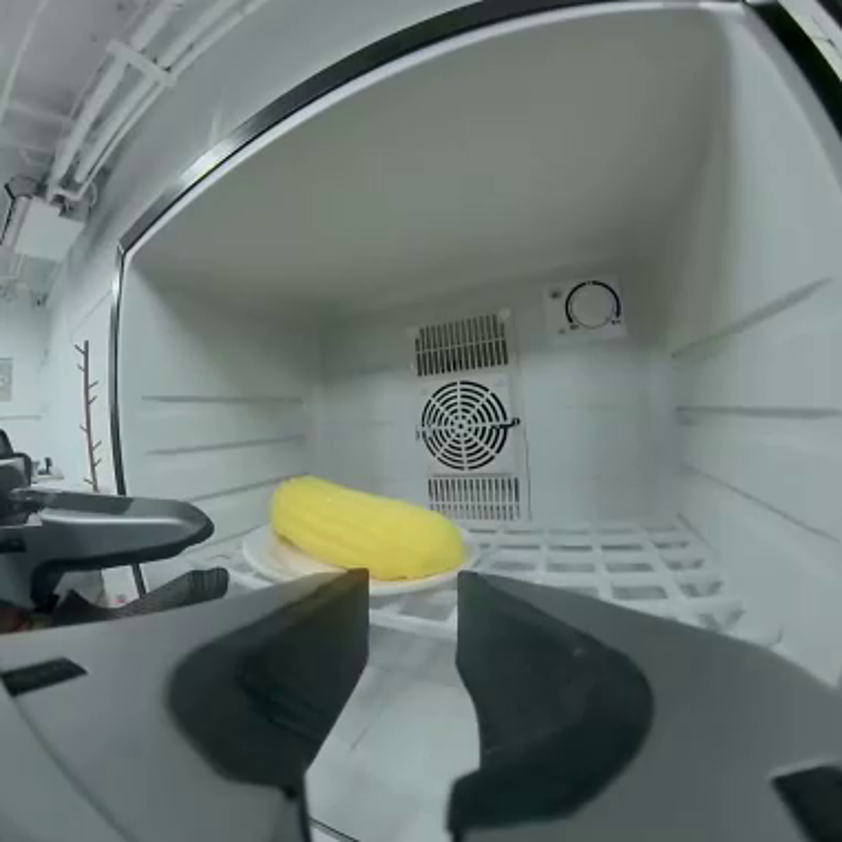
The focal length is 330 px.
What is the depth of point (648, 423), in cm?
24.2
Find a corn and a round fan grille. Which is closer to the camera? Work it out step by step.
Corn: pixel (348, 529), depth ≈ 17.9 cm
Round fan grille: pixel (465, 423), depth ≈ 30.3 cm
Compare the depths: 17.9 < 30.3
Closer: corn
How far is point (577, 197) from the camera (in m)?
0.177
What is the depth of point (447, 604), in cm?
15.3
